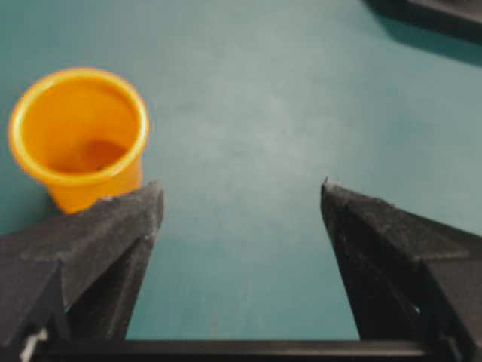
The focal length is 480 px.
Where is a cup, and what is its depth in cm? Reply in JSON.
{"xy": [78, 128], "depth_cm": 26.2}
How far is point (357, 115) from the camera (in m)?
0.317
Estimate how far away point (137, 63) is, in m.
0.317
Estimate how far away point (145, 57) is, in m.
0.320
